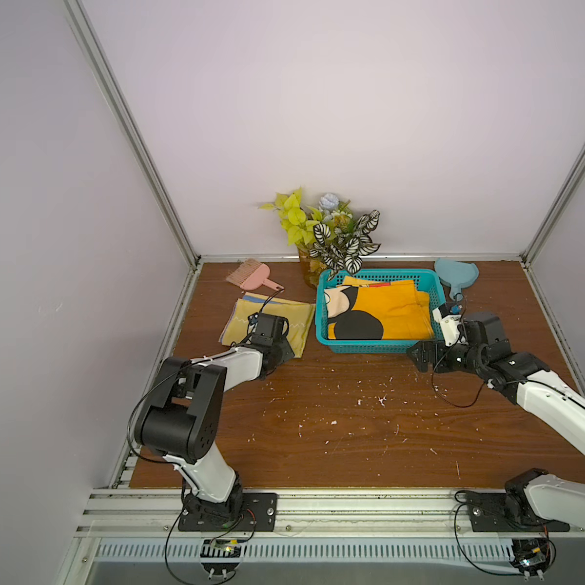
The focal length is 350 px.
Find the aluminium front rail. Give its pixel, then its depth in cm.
(108, 550), 71.7 cm
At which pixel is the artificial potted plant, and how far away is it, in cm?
(334, 235), 93.2 cm
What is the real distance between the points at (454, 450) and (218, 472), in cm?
53.1
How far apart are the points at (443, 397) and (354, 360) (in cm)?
25.1
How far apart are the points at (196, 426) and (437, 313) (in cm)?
52.2
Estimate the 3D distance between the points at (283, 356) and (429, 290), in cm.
47.2
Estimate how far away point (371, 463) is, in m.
0.81
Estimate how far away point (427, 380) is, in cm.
94.4
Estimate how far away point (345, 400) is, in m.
0.91
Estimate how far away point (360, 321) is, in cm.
100.0
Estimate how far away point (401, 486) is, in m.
0.78
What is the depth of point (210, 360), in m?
0.56
